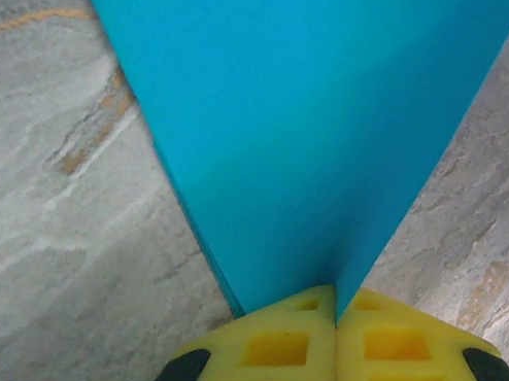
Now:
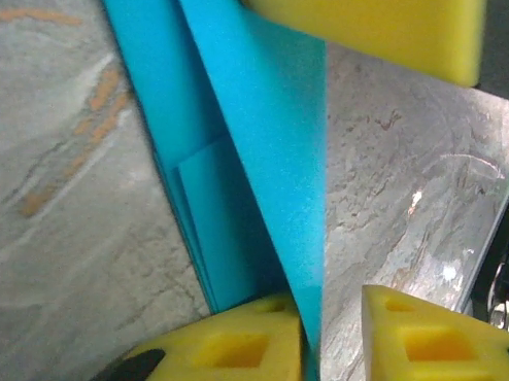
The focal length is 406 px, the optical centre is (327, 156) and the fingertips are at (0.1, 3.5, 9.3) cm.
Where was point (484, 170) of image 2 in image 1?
out of view
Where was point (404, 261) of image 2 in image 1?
[500, 253]
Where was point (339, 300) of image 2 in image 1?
[411, 288]
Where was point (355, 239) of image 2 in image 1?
[423, 222]
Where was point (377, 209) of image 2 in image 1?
[449, 191]
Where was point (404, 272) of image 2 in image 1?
[502, 267]
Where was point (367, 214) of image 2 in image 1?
[435, 196]
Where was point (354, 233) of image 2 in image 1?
[420, 215]
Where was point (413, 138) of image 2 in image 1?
[488, 114]
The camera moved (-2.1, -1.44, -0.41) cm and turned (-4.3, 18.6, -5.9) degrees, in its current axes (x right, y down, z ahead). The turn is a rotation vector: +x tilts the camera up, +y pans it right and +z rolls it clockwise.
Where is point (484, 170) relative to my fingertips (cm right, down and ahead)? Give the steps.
Same point in image 1: out of view, so can't triangulate
Estimated depth ≈ 23.3 cm
Right of the camera = (x - centre x) × depth / focal length = (484 - 327) × 23.3 / 406 = 9.0 cm
Down from the camera = (y - centre y) × depth / focal length = (170 - 156) × 23.3 / 406 = 0.8 cm
From the fingertips = (right, down, depth) - fingertips = (9.0, 0.8, 23.3) - (0.1, 3.5, 9.3) = (8.9, -2.7, 14.0) cm
Would the fingertips close on that exact spot? no
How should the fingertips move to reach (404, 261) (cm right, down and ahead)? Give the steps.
Same point in image 1: (500, 253)
Lens distortion: small
Without the rotation = (500, 253) rotated by (4.3, -18.6, 5.9) degrees = (349, 224)
Parallax in x = 349 - 404 = -55 px
Pixels from centre = 349 - 327 = 22 px
Depth = (focal length × move right - pixels from centre × move ahead) / parallax = (406 × (-2.1) - 22 × (-0.41)) / (-55) = (-852.6 - (-9.02)) / (-55) = -843.58 / (-55) = 15.3 cm
Right of the camera = (x - centre x) × depth / focal length = (404 - 327) × 15.3 / 406 = 2.9 cm
Down from the camera = (y - centre y) × depth / focal length = (261 - 156) × 15.3 / 406 = 4.0 cm
From the fingertips = (right, down, depth) - fingertips = (2.9, 4.0, 15.3) - (0.1, 3.5, 9.3) = (2.8, 0.5, 6.0) cm
Would the fingertips close on that exact spot? no
